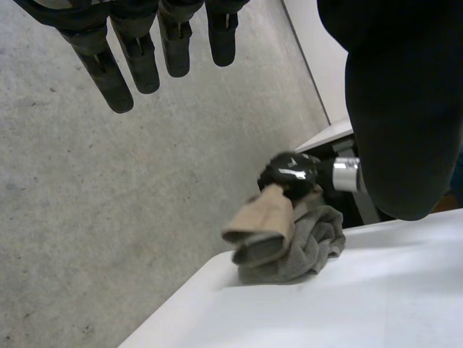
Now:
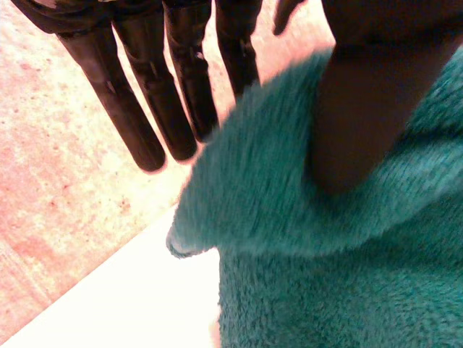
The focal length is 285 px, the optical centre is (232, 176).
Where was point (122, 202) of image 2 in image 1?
[86, 327]
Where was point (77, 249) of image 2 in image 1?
out of view
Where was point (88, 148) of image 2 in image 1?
[60, 268]
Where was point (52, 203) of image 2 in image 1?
[7, 338]
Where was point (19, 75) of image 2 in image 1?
[3, 196]
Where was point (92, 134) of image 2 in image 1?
[67, 252]
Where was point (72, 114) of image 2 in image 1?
[49, 232]
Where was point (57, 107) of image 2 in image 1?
[35, 226]
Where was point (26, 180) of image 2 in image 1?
out of view
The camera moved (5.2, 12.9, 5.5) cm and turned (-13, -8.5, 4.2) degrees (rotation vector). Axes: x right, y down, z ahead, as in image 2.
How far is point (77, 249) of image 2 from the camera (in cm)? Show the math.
Match in image 1: out of view, so can't triangulate
Estimated depth ≈ 54.6 cm
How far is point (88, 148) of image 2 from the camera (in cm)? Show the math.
Match in image 1: (60, 268)
Lens distortion: small
With the camera's turn undone = (60, 268) rotated by (13, 8.5, -4.2) degrees = (124, 206)
Disparity in y = 206 - 148 = 58 px
Pixels from centre = 206 - 176 = 30 px
Depth = (focal length * move down - pixels from centre * move ahead) / disparity = (285 * 12.9 - 30 * 5.5) / 58 = (3676.5 - 165) / 58 = 3511.5 / 58 = 60.5 cm
